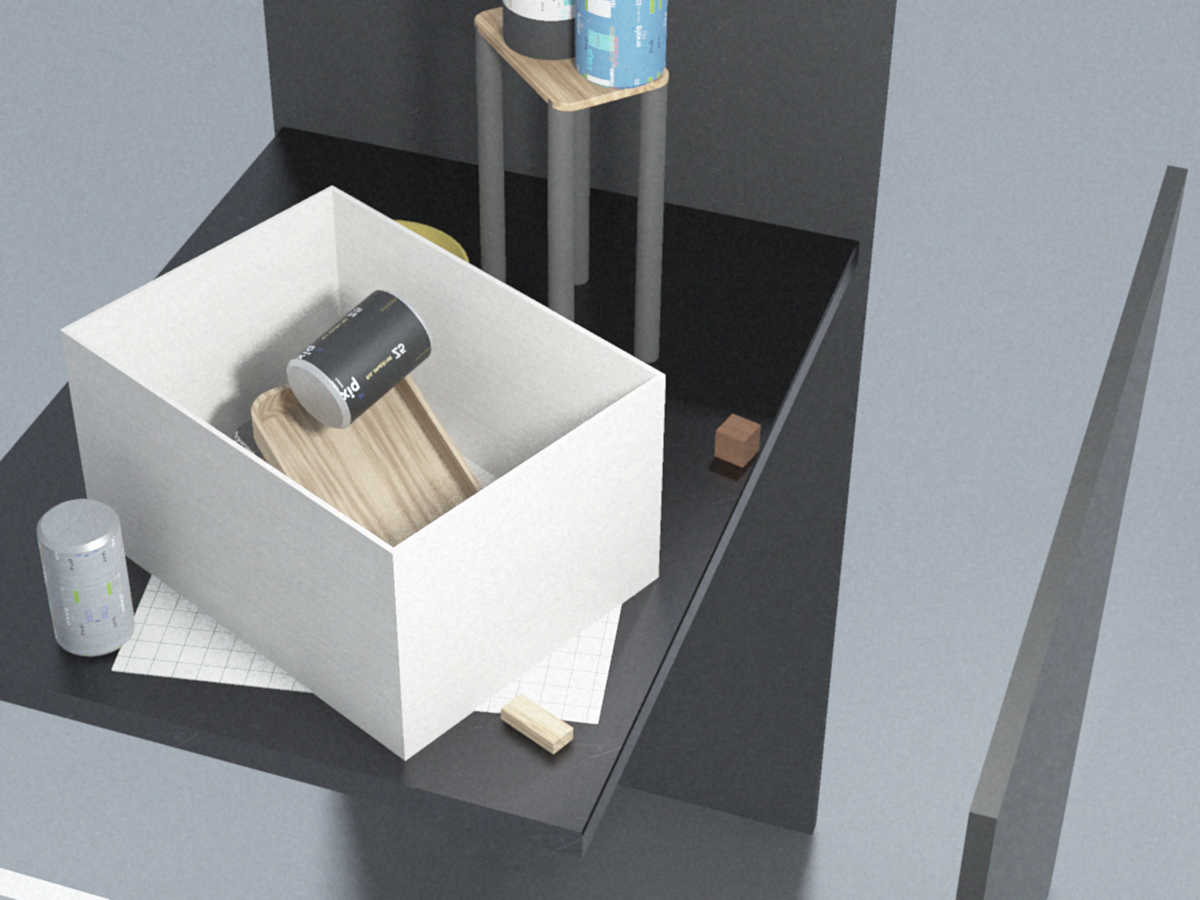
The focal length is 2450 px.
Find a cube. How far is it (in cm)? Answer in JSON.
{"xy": [737, 440], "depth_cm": 221.5}
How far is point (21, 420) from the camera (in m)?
3.714
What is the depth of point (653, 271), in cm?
228.4
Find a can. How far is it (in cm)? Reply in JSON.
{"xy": [359, 359], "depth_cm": 206.2}
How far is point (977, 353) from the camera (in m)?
3.870
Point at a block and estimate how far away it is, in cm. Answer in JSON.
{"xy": [537, 723], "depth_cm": 195.5}
